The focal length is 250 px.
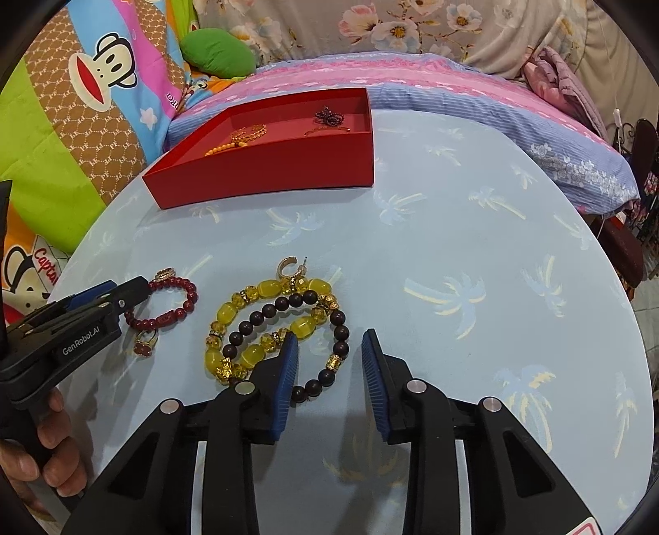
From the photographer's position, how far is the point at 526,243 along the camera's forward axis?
0.15 m

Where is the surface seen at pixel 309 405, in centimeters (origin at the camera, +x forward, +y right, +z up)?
(11.1, -1.0, -6.2)

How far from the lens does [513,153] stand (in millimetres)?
248

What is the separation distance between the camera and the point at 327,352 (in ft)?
0.42

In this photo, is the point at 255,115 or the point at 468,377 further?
the point at 255,115

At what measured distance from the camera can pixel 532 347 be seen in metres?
0.11

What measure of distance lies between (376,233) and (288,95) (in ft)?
1.06

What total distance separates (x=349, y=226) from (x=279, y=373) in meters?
0.12

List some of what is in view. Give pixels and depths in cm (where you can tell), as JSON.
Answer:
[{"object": "worktop", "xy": [474, 268], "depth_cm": 14.6}, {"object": "dark bead bracelet", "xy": [330, 342]}]

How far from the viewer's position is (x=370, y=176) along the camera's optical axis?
20.0cm

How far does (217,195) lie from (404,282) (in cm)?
19.4

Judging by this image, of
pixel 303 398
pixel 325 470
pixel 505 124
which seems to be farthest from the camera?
pixel 505 124

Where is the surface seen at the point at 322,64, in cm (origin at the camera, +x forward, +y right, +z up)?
(69.9, -3.2, 78.1)

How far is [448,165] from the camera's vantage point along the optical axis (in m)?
0.23

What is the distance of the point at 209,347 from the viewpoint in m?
0.13

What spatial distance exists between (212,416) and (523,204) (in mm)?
268

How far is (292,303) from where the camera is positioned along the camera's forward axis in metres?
0.14

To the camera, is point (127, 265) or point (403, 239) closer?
point (403, 239)
